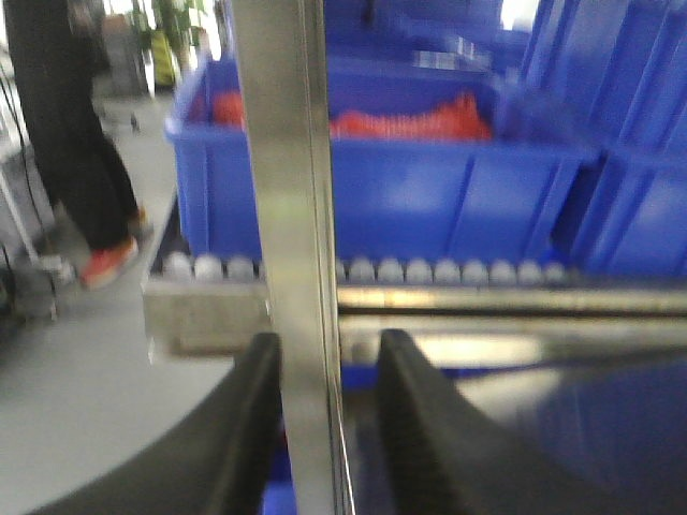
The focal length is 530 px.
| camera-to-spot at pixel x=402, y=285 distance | 59 cm |
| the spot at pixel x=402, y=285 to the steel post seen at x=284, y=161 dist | 23 cm |
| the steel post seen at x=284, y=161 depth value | 43 cm |
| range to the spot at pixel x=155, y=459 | 7 cm |
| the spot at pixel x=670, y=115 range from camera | 55 cm |
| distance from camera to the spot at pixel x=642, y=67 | 56 cm |
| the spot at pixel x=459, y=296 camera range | 59 cm |
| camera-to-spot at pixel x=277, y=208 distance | 45 cm |
